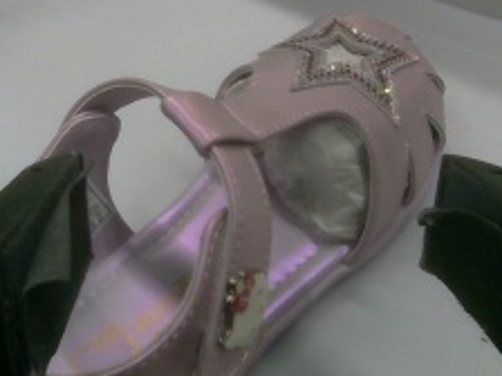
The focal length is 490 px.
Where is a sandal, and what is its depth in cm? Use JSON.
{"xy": [314, 135], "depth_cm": 13.3}
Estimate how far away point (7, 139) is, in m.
0.205
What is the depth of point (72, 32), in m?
0.252
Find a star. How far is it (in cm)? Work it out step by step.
Position in the image: (352, 59)
Opposite edges: (282, 43), (390, 78)
Span in pixels = sqrt((390 - 282)**2 + (78 - 43)**2) = 114 px
Actual span ~ 3.5 cm
Depth = focal length * actual span / span in pixels = 490 * 3.5 / 114 = 15.0 cm
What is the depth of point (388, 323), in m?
0.143
